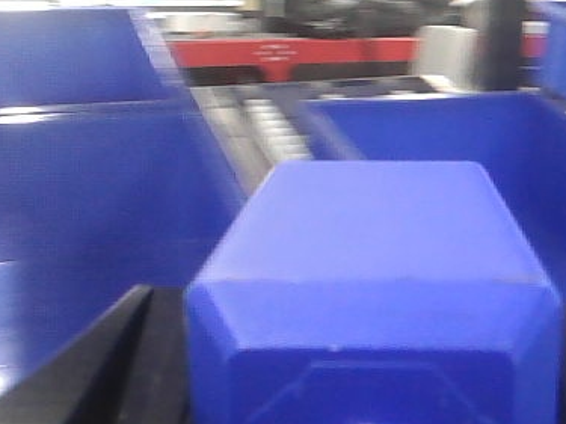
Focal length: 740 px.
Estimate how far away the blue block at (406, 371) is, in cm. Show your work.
Real span ≈ 4.3 cm
Edge pixels: (192, 371), (557, 371)
Span in pixels = 557 - 192 = 365 px
Distance = focal length × real span / span in pixels = 740 × 4.3 / 365 = 8.7 cm
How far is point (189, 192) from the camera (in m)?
0.86
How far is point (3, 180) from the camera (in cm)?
79.9
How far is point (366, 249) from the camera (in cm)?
9.6
